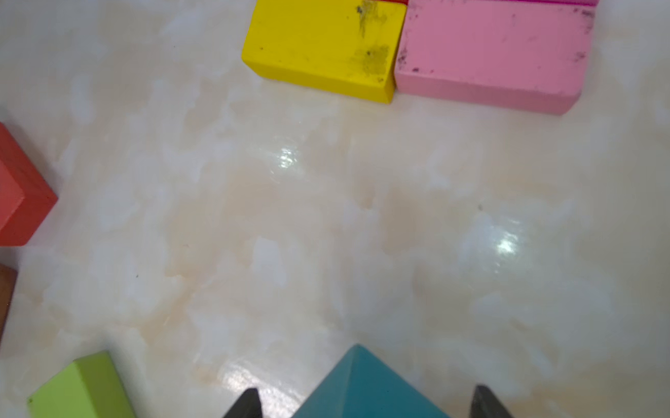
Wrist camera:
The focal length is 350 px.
### For this photo, is the point at (x=213, y=367) or the point at (x=660, y=284) closer to the camera? Tell me briefly.
Going with the point at (x=660, y=284).

### For this photo, is the point at (x=253, y=202) or the point at (x=424, y=212) closer to the camera? Tell me briefly.
Going with the point at (x=424, y=212).

### For this photo, is the point at (x=306, y=212) or the point at (x=189, y=117) closer to the camera? Tell me briefly.
Going with the point at (x=306, y=212).

### distance from the point at (x=660, y=284) to the point at (x=295, y=176) (centimetres)? No need to be exact. Tell me briefly.
About 13cm, straight-line.

### Please estimate how far the point at (x=189, y=117) lies from the point at (x=424, y=212). Use centimetres. No need to be exact. Answer in a sentence.
I get 11cm.

### what is distance of the point at (x=295, y=176) to the camera
Use centimetres. No need to be exact. Tell me briefly.
Somewhere near 14cm.

